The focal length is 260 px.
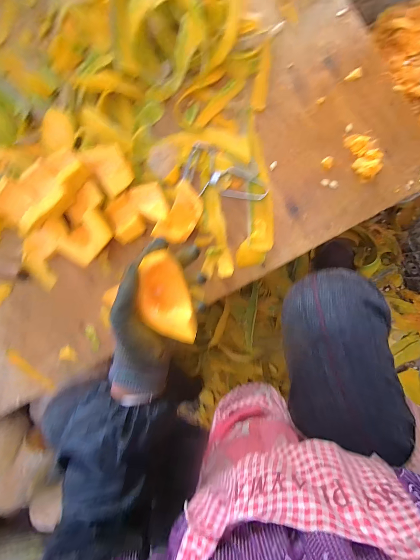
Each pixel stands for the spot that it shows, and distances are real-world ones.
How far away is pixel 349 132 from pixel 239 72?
8.36 inches

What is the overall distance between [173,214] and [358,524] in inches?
16.65

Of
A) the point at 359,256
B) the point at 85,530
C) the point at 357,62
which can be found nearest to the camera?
the point at 85,530

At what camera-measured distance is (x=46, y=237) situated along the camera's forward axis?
1.572ft

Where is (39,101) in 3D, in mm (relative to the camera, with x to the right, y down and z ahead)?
(-307, -320, 464)

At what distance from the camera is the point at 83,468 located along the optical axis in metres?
0.283

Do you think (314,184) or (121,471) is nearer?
(121,471)

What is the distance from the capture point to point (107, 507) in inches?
10.73

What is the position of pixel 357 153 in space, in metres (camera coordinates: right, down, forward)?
(0.240, -0.206, 0.422)

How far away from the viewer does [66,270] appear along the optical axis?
18.70 inches

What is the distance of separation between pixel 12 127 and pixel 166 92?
0.972ft

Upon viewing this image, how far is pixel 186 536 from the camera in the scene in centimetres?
21.9

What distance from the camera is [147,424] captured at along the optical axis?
0.980 feet

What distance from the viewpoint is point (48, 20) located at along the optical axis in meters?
0.480

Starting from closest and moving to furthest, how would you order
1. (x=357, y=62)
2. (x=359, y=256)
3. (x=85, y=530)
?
(x=85, y=530) < (x=357, y=62) < (x=359, y=256)

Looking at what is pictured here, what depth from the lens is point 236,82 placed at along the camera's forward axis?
0.447 m

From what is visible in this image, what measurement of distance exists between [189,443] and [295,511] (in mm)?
265

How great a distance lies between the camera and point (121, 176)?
1.438 ft

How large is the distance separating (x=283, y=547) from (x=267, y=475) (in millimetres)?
56

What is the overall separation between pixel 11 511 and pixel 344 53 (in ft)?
4.105

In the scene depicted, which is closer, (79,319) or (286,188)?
(286,188)

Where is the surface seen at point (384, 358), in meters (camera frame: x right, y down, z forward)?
(0.197, 0.089, 0.292)

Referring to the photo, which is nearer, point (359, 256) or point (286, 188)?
point (286, 188)
